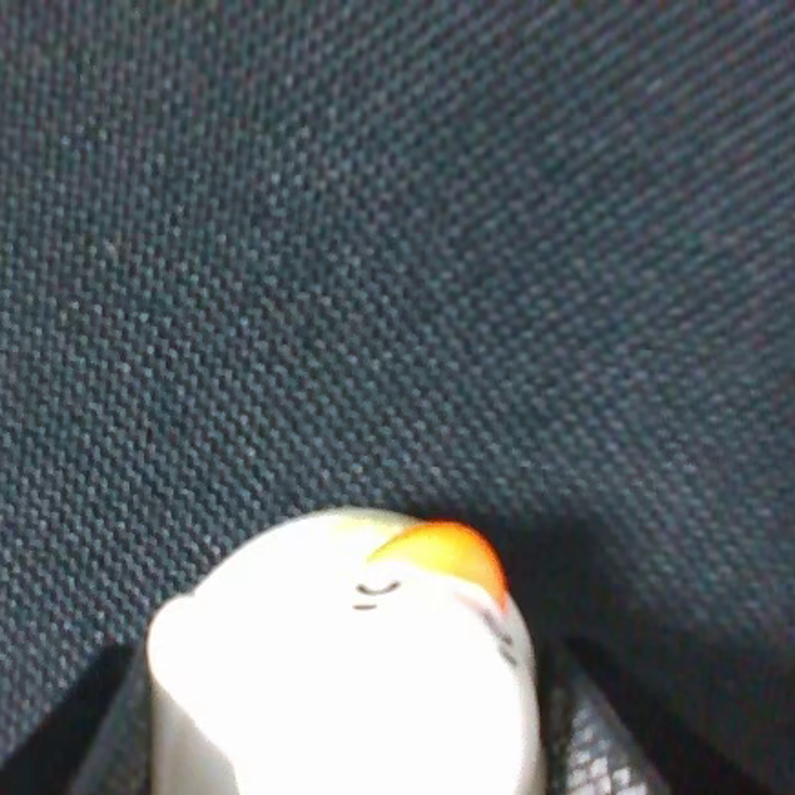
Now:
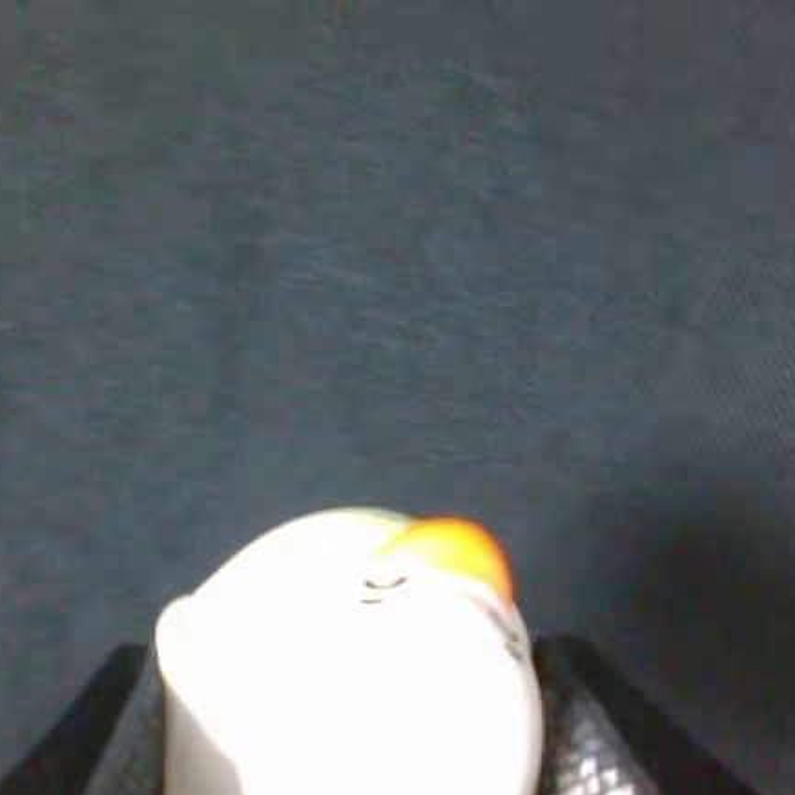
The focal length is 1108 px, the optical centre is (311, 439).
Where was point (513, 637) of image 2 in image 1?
moved
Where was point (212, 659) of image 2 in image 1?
moved
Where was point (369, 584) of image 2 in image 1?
moved
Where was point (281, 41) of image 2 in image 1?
out of view
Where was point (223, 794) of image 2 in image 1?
moved
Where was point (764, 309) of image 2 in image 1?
out of view
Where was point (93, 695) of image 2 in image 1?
on the gripper
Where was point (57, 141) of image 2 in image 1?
out of view
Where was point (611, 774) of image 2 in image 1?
on the gripper
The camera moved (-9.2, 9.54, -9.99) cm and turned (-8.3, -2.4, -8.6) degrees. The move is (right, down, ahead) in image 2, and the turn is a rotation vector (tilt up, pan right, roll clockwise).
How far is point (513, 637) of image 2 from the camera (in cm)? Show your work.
Same point in image 1: it moved, so can't triangulate
Depth by eye ≈ 10.5 cm
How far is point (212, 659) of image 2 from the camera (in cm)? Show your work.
Same point in image 1: it moved, so can't triangulate
Depth by eye ≈ 10.8 cm
